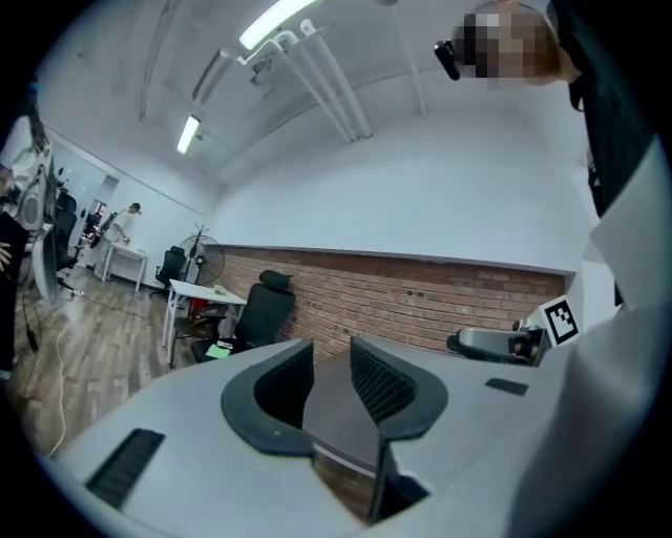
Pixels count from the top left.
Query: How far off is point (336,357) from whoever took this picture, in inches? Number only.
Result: 30.4
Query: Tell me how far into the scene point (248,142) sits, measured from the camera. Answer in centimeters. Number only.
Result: 212.7
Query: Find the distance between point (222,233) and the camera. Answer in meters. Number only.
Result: 2.594
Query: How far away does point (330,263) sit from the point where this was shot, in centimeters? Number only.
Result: 136.6
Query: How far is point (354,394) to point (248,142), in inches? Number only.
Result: 134.8
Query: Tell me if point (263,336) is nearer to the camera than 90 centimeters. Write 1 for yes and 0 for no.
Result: 0
